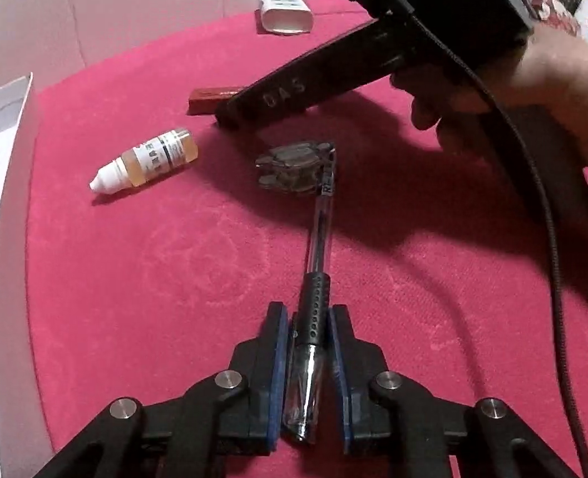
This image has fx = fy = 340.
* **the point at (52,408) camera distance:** 10 centimeters
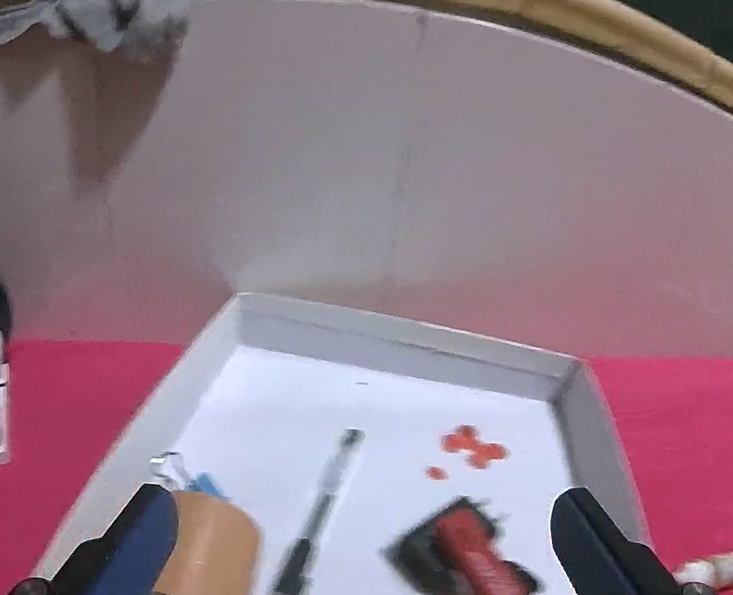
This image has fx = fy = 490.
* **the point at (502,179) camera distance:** 32 centimeters
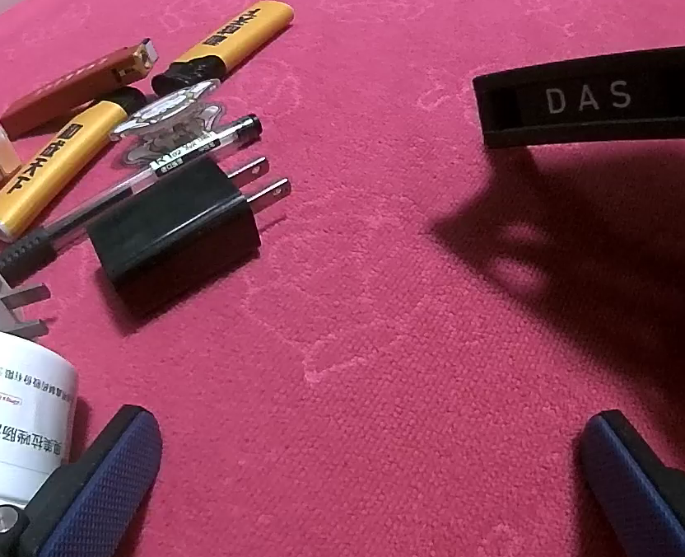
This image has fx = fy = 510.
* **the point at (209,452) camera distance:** 11 centimeters
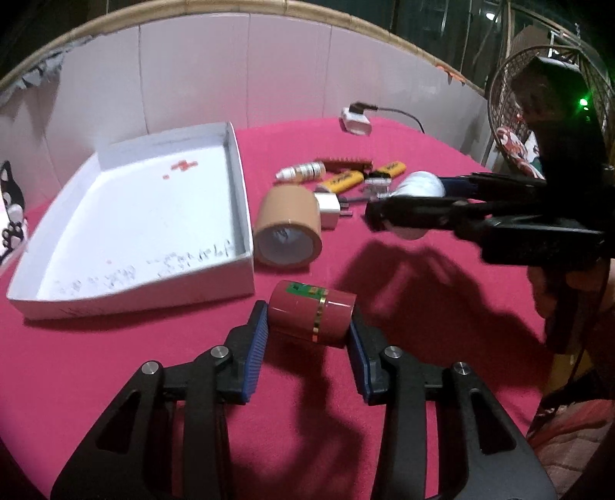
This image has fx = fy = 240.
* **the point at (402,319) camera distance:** 16 centimeters
